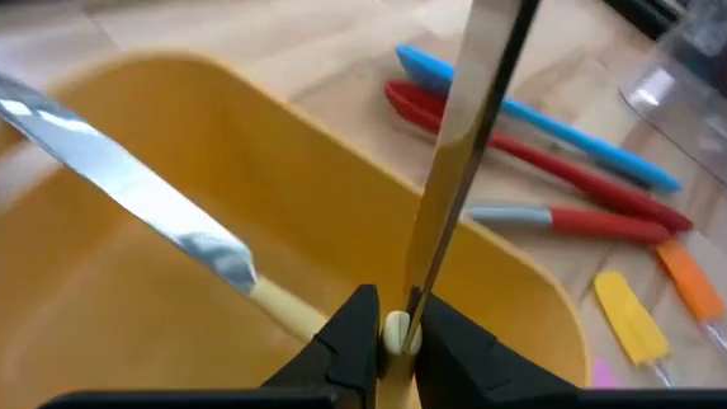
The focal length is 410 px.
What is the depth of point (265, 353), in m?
0.191
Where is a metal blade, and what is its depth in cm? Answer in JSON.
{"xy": [90, 153], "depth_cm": 13.6}
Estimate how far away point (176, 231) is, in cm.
14.6
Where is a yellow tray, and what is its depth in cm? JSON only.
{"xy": [85, 310], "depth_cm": 17.7}
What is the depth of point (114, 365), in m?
0.171
